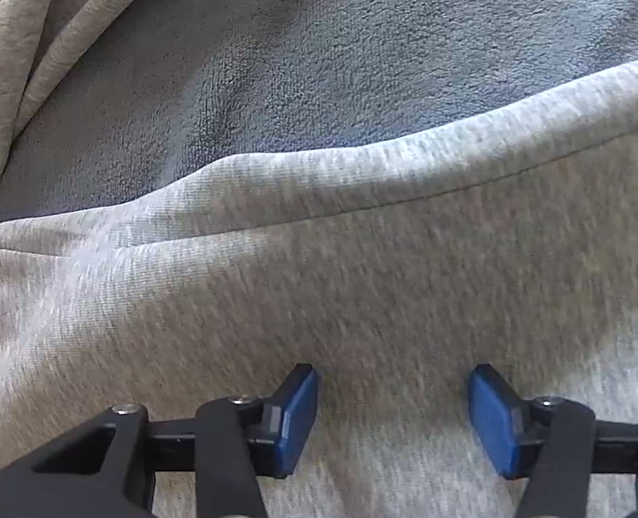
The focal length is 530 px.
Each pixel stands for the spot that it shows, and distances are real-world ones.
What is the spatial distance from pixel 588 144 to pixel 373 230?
58 mm

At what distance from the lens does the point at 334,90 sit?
0.535 ft

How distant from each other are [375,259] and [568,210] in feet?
0.163

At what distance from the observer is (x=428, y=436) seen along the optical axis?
5.15 inches

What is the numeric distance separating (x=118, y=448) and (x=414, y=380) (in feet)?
0.253

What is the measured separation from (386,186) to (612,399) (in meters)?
0.078

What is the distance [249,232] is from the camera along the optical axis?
0.142m

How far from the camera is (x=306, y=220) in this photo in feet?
0.448

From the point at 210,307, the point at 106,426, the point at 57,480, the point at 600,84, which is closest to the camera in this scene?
the point at 57,480

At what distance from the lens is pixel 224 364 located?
5.64 inches

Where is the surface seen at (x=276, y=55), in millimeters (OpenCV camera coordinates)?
(-16, -70, 174)

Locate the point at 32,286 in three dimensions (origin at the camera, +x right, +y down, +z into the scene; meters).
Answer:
(-0.104, 0.010, 0.172)

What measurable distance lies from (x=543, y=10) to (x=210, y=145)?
0.118 meters

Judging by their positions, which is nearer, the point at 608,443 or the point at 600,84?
the point at 608,443

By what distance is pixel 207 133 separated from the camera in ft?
0.585

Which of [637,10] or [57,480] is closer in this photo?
[57,480]

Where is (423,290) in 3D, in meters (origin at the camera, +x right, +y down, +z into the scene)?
(0.026, 0.008, 0.129)

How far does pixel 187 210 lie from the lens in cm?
15.1

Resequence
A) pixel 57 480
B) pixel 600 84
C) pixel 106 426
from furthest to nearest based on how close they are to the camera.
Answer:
pixel 600 84, pixel 106 426, pixel 57 480

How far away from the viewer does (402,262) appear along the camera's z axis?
130 millimetres

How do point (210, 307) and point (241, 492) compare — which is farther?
point (210, 307)

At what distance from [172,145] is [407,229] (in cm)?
9.9

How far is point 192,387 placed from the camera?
0.480 feet
